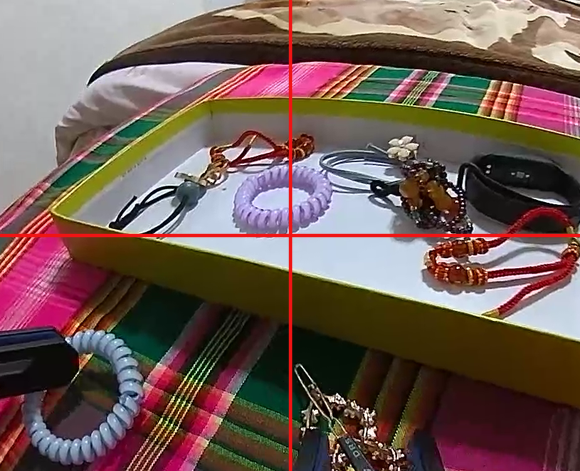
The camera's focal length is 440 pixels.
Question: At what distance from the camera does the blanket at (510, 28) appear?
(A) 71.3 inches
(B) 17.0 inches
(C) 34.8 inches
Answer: C

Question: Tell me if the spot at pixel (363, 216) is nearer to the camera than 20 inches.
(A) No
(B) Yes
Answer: B

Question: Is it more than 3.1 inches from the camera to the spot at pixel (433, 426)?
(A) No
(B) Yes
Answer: B

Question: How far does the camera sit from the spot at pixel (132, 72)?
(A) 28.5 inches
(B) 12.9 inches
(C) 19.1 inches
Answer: A

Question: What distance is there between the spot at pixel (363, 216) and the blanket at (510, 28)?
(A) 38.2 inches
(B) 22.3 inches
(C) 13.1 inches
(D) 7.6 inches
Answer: A

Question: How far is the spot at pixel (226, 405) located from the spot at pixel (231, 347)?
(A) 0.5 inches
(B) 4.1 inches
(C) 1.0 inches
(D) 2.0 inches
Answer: C

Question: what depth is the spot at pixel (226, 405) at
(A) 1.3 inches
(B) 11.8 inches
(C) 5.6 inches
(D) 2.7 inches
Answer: C

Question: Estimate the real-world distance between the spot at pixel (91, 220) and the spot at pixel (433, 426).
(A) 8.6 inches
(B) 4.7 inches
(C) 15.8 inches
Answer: A

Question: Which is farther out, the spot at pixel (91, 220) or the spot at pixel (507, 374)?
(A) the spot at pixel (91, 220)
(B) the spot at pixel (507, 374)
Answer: A

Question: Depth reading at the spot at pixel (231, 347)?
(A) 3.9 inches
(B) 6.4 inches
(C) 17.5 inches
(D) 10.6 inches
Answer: B

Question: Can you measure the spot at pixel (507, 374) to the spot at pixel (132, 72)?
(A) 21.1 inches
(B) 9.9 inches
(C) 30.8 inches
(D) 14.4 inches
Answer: C

